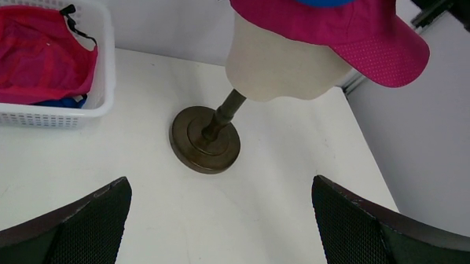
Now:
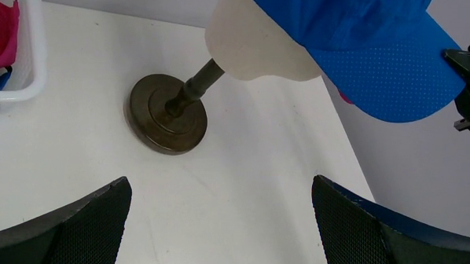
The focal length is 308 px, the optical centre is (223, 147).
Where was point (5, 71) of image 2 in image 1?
[82, 98]
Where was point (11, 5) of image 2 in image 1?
[92, 49]
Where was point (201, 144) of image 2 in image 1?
[234, 167]
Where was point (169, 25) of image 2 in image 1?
[211, 67]
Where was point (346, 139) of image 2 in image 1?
[376, 175]
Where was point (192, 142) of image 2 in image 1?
[225, 163]
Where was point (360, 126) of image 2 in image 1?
[392, 163]
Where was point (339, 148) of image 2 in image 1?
[369, 182]
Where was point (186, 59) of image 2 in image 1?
[225, 95]
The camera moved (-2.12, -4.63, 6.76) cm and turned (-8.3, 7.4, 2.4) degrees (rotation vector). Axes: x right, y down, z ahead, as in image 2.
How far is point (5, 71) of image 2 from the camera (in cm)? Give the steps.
Match in image 1: (82, 98)
Lens distortion: small
Without the rotation = (82, 98) rotated by (8.3, -7.4, -2.4) degrees = (21, 53)
Parallax in y = 53 - 71 = -18 px
Pixels from centre = 53 - 147 = -94 px
Depth = (focal length * move down - pixels from centre * move ahead) / parallax = (308 * (-4.63) - (-94) * 6.76) / (-18) = (-1426.04 - (-635.44)) / (-18) = -790.6 / (-18) = 43.9 cm
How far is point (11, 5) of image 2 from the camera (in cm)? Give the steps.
Match in image 1: (92, 49)
Lens distortion: small
Without the rotation = (92, 49) rotated by (8.3, -7.4, -2.4) degrees = (26, -5)
Parallax in x = 26 - 11 = 15 px
Pixels from centre = 26 - 223 = -197 px
Depth = (focal length * move right - pixels from centre * move ahead) / parallax = (308 * (-2.12) - (-197) * 6.76) / 15 = (-652.96 - (-1331.72)) / 15 = 678.76 / 15 = 45.3 cm
